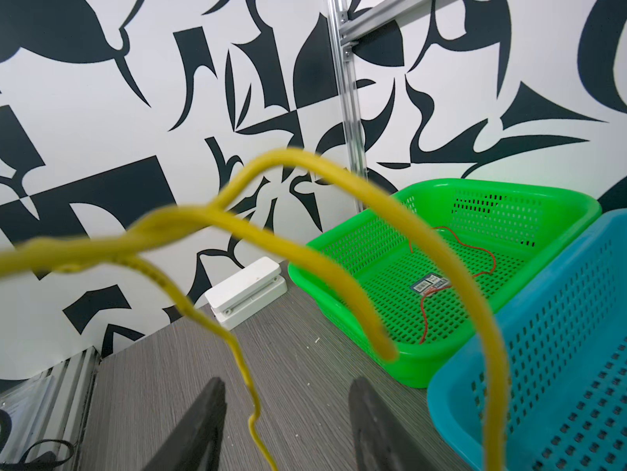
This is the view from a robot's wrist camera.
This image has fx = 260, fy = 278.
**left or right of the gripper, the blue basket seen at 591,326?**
right

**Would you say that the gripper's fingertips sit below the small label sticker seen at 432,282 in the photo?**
yes

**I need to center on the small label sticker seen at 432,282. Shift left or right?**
right

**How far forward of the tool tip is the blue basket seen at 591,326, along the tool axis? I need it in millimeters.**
146mm

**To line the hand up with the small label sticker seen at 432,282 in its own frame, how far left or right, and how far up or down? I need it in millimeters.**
220mm to the right, 156mm down

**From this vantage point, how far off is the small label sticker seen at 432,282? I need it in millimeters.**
416mm

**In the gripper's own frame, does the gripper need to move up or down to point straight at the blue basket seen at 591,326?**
down

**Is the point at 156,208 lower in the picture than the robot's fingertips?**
no

